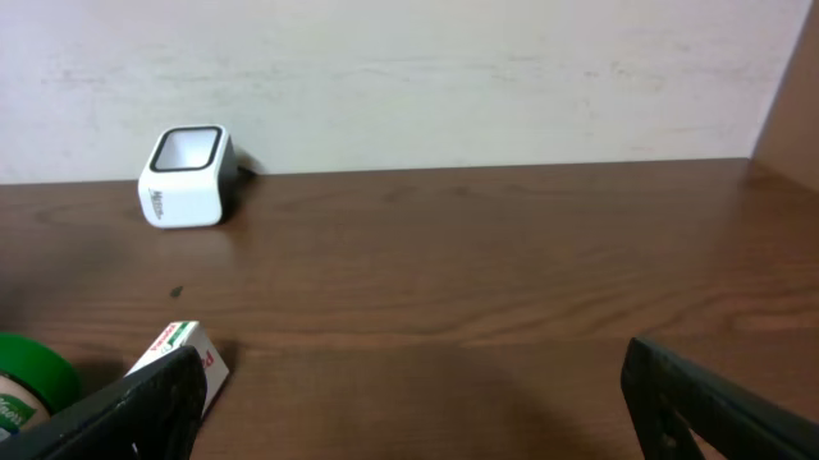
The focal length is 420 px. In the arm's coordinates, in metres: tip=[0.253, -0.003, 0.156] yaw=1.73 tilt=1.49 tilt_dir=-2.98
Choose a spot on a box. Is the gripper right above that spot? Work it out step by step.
Box: pixel (183, 332)
Where the gripper would land: below the picture
Offset right in the picture ≈ -0.147 m
Offset up in the picture ≈ 0.131 m
Picture right, in the arm's axes = (cos(yaw), sin(yaw)) = (cos(1.73), sin(1.73)) = (-0.159, 0.987)
Picture up, in the arm's axes = (-sin(yaw), cos(yaw)) = (-0.987, -0.159)
Move = offset right · picture right + offset up · picture up = -0.147 · (-0.159, 0.987) + 0.131 · (-0.987, -0.159) = (-0.106, -0.166) m
Target = tip + move = (0.253, -0.003) + (-0.106, -0.166) = (0.147, -0.169) m
Distance to move = √((-0.106)² + (-0.166)²) = 0.197 m
Lined up (within 0.02 m)? 0.197 ≥ 0.02, so no
